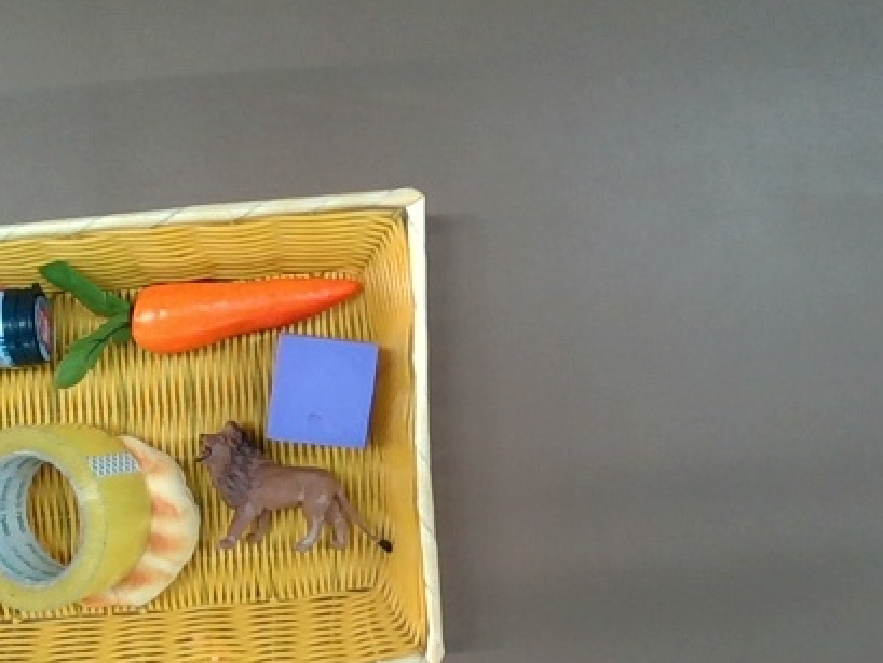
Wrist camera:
Knock the tape into the orange carrot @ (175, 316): which way does the orange carrot go on camera, left or right? -> right
Is the tape's pixel column index in the image higher than the orange carrot's? -> no
Would recording the width of the purple cube @ (324, 379) in place of the width of the tape overestimate or underestimate the true width of the tape? -> underestimate
If your backpack had only a little room left, which would be easier to squeeze in: the tape or the purple cube @ (324, 379)? -> the purple cube
